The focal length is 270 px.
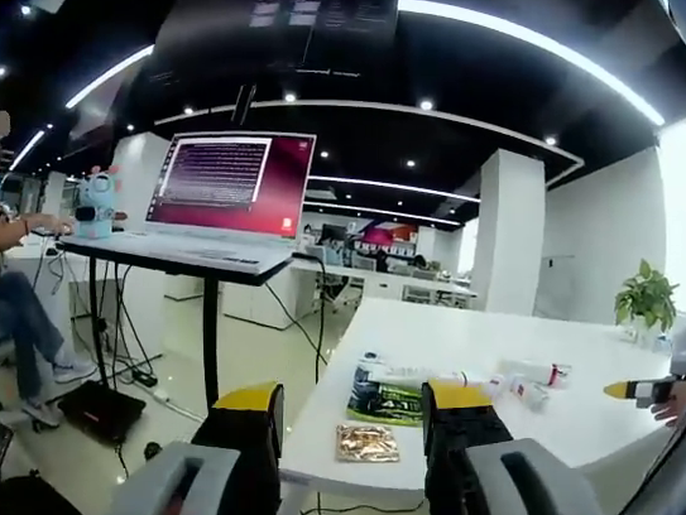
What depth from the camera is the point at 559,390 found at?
1.080ft

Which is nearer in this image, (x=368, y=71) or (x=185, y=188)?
(x=185, y=188)

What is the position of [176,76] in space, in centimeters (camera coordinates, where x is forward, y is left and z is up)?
(215.9, 201.0, 217.7)

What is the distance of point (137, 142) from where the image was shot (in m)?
3.007

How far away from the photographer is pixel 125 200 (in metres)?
3.001

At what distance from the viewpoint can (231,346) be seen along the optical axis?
2.072 metres

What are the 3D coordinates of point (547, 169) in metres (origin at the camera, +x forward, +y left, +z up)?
(2.829, -2.917, 1.280)

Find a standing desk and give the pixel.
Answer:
(173, 259)

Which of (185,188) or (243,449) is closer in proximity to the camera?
(243,449)

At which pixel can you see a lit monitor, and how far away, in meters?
[229, 184], 0.486 meters

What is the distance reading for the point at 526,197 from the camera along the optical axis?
2550 mm

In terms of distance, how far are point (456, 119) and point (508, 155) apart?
789 mm

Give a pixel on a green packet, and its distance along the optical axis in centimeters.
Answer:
[385,402], 32.0 centimeters

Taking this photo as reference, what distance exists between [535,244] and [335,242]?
2.846m

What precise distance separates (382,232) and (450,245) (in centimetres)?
137.1

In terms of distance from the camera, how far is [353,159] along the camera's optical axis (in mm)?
4475

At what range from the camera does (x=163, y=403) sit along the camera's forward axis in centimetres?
102.8

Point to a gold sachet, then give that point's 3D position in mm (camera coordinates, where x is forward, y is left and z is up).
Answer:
[367,443], at (229, -24, -195)

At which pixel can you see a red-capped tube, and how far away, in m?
[529, 372], 0.379 m

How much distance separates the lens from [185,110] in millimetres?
2952

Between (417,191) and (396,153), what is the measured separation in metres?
1.054

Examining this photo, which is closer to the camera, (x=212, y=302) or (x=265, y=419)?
(x=265, y=419)
